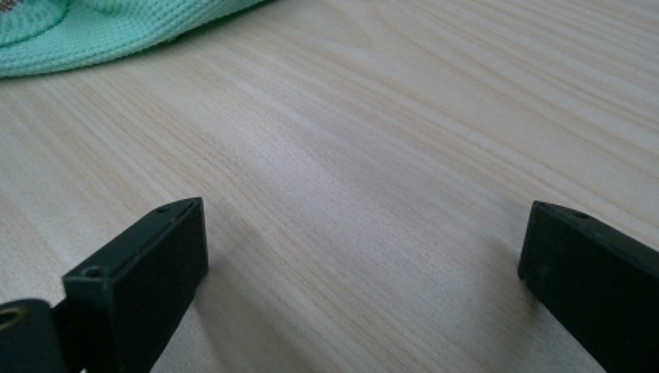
Of the spot at (70,151) and the spot at (439,47), the one with the larger depth is the spot at (439,47).
The spot at (372,205) lies at roughly 10.7 cm from the camera.
distance from the spot at (70,151) to the spot at (566,299) is roughly 15.2 cm
The spot at (468,333) lies at roughly 8.9 cm from the camera.
Relative to the spot at (566,299), the spot at (342,294) is further back by 2.3 cm.
